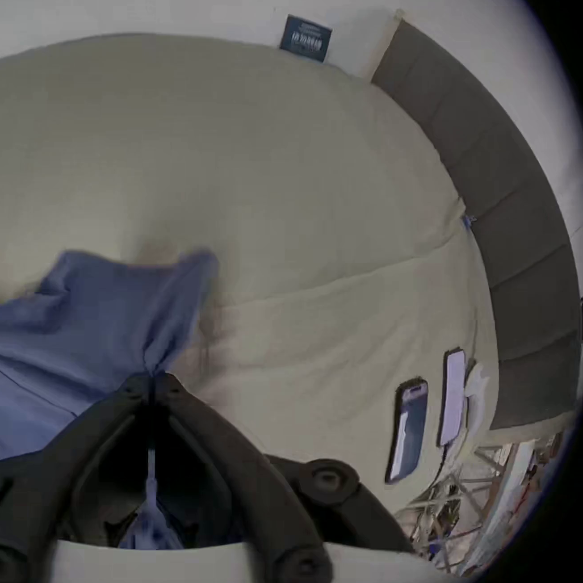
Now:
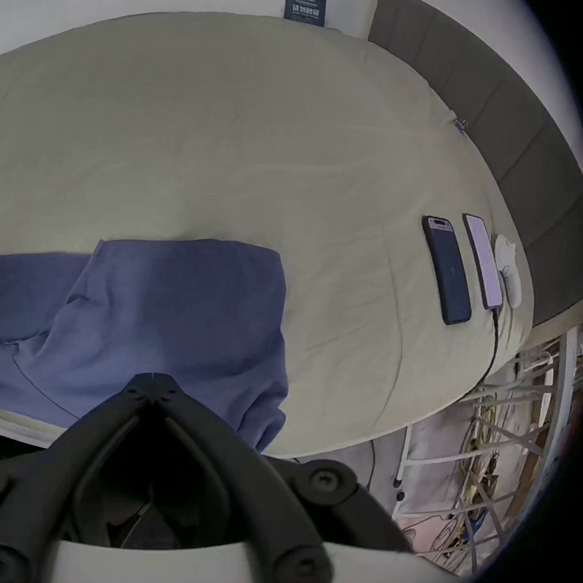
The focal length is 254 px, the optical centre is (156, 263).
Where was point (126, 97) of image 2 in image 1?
[67, 227]
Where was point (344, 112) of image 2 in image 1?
[350, 249]
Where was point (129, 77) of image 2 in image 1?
[75, 178]
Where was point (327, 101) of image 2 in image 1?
[332, 230]
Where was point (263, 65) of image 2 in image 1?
[258, 156]
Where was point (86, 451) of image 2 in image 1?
on the gripper
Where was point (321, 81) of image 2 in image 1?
[329, 186]
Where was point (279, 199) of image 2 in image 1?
[242, 422]
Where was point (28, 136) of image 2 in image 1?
out of view
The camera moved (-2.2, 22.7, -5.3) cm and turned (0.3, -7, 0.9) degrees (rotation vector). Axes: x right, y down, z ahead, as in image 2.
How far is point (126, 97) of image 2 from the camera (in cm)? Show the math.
In image 1: (67, 227)
Lens distortion: too large to triangulate
Depth ≈ 35.0 cm
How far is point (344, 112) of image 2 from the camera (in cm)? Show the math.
In image 1: (350, 249)
Lens distortion: too large to triangulate
Depth ≈ 29.2 cm
